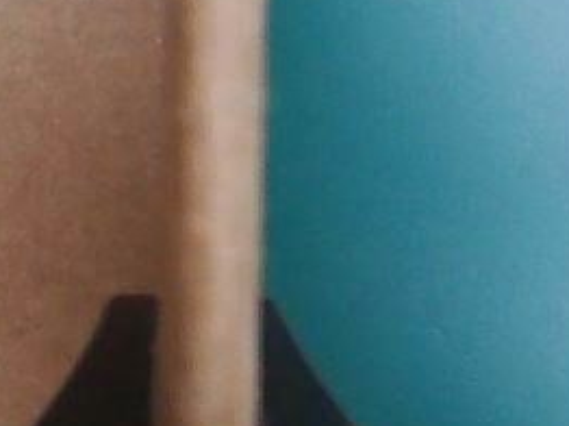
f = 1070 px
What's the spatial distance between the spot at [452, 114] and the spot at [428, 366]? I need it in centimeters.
The actual distance between the spot at [452, 114] and the spot at [428, 366] is close to 5.7 cm.

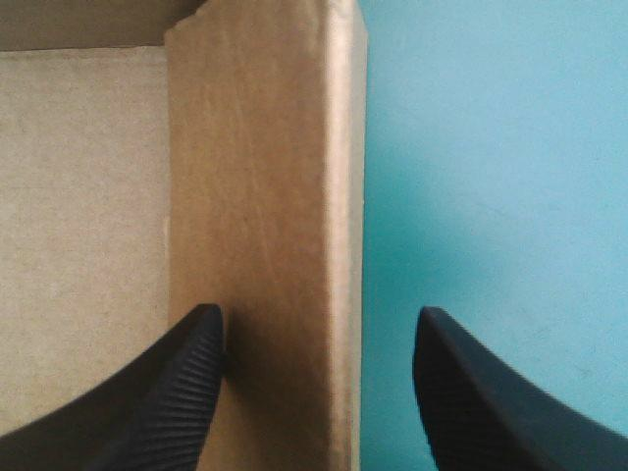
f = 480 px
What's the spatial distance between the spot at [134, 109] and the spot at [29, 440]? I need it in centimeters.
The actual distance between the spot at [134, 109] and the spot at [29, 440] is close to 14.5 cm.

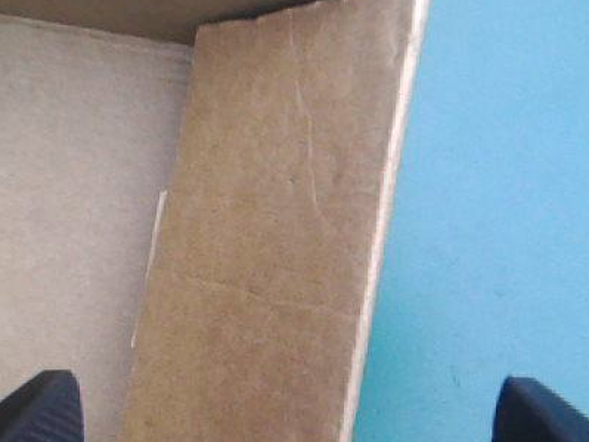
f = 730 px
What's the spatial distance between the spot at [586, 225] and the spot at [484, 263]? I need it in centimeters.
The actual distance between the spot at [586, 225] and the spot at [484, 263] is close to 4.2 cm.

